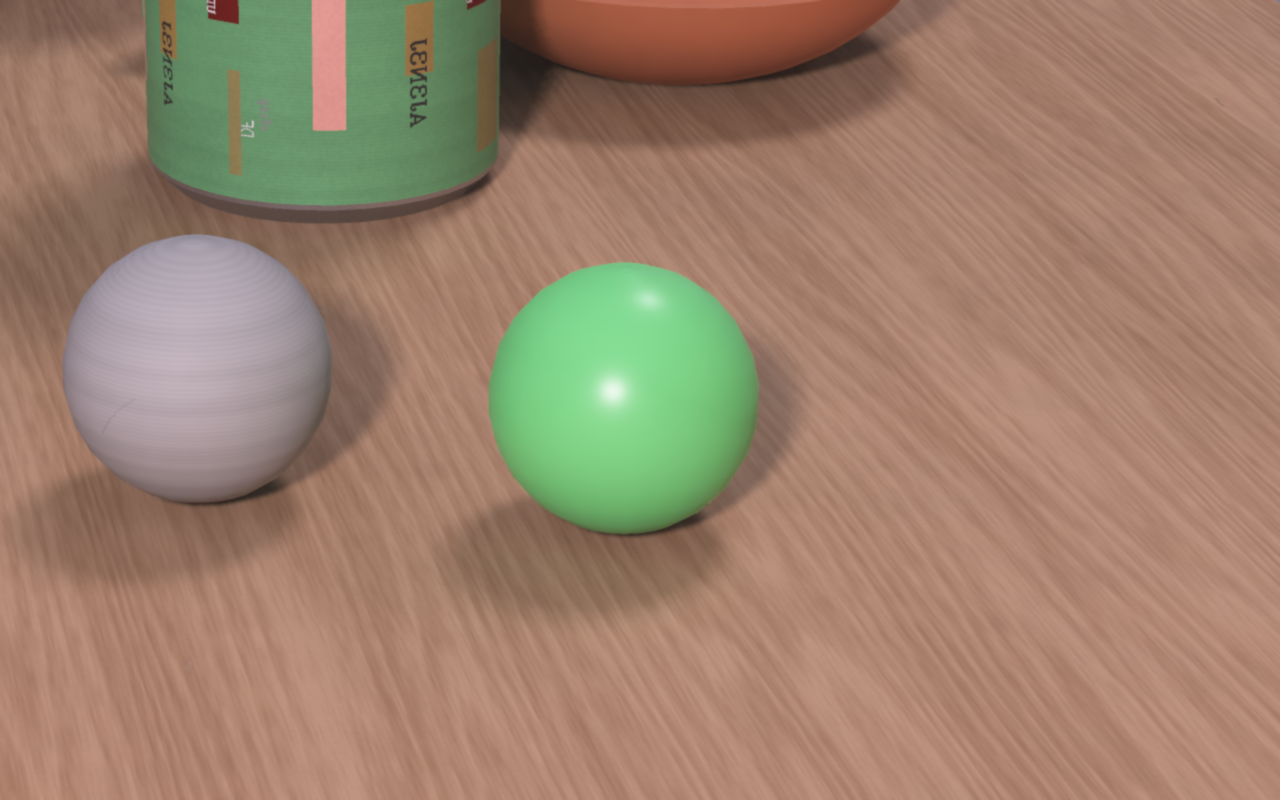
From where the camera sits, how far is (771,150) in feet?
2.232

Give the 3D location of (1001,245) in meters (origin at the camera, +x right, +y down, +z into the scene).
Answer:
(0.066, -0.028, 0.634)

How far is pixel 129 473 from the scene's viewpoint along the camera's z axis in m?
0.509

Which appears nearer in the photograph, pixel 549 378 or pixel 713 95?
pixel 549 378

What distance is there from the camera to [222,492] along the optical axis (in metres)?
0.511

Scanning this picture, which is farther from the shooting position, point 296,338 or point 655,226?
point 655,226

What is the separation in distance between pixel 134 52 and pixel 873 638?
0.978 ft

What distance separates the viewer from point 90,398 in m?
0.504

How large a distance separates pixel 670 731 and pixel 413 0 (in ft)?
0.665

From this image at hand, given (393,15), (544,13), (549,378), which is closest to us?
(549,378)

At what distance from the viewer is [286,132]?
62.4 centimetres

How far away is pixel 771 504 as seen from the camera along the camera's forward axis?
527 mm

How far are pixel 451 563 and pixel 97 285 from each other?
0.217 ft

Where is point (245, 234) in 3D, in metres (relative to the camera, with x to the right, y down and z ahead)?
(-0.071, -0.030, 0.629)

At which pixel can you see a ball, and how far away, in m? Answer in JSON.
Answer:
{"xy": [623, 398], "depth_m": 0.492}

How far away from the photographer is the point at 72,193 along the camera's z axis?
646mm

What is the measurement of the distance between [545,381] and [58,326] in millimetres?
124

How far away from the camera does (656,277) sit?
1.652ft
